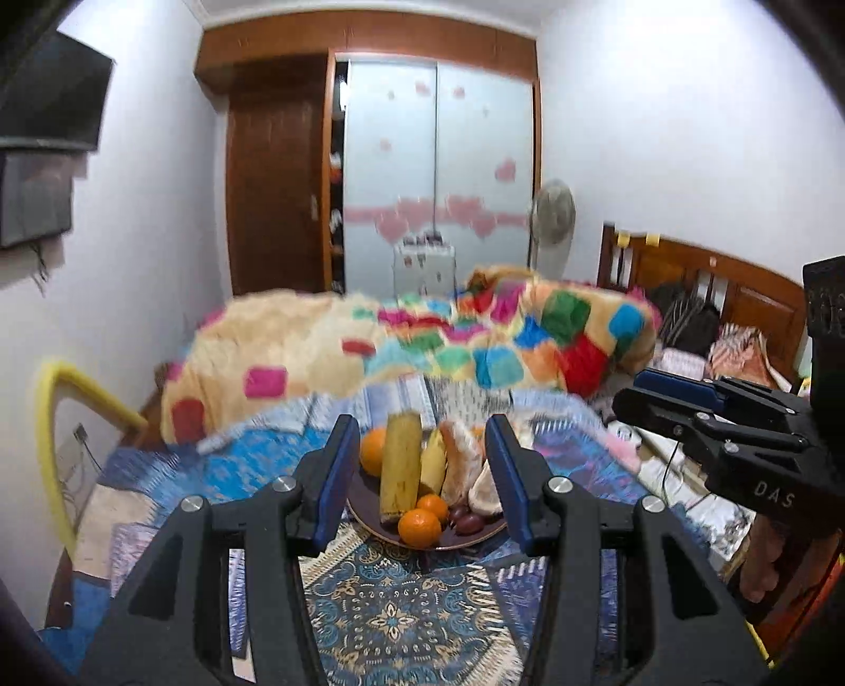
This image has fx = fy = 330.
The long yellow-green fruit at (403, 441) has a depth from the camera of 295 millimetres.
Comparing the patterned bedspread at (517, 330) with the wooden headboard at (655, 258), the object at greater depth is the wooden headboard.
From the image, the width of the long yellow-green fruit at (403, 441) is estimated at 37 millimetres.
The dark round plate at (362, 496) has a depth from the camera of 311 millimetres.
